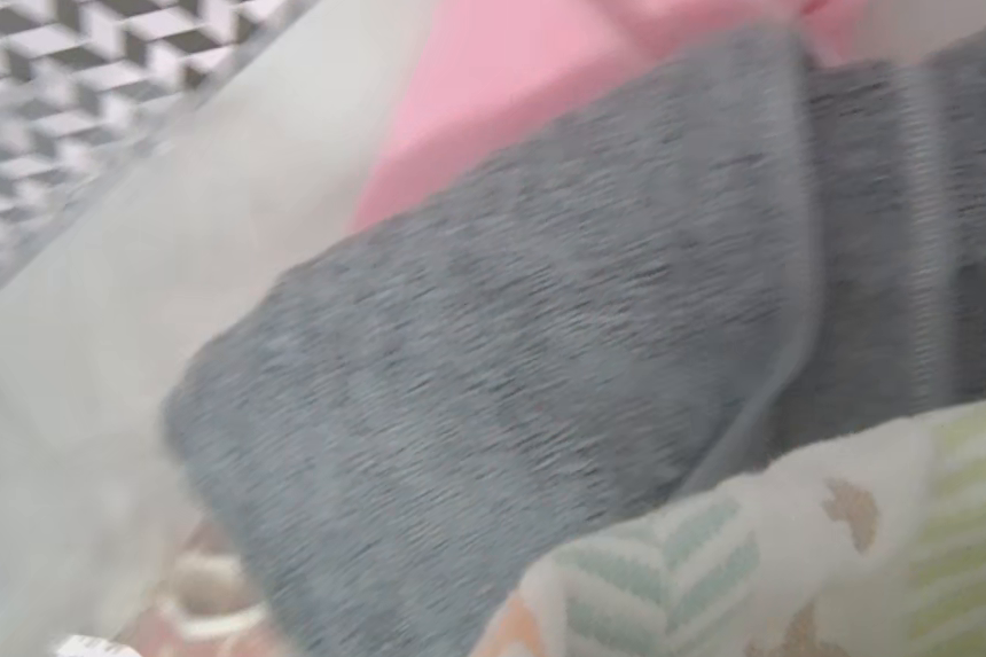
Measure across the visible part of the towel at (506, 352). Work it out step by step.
True size ≈ 16.3 cm
Edge pixels: (266, 595), (801, 55)
Apparent size = √((801 - 266)² + (595 - 55)²) = 760 px
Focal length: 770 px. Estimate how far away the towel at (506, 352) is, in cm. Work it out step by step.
Distance from the camera = focal length · true size / apparent size = 770 · 16.3 / 760 = 16.5 cm
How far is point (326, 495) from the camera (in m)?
0.182
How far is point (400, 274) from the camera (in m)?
0.179
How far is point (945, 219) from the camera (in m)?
0.140
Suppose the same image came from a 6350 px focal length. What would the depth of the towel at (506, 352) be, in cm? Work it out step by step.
Distance from the camera = focal length · true size / apparent size = 6350 · 16.3 / 760 = 136.2 cm
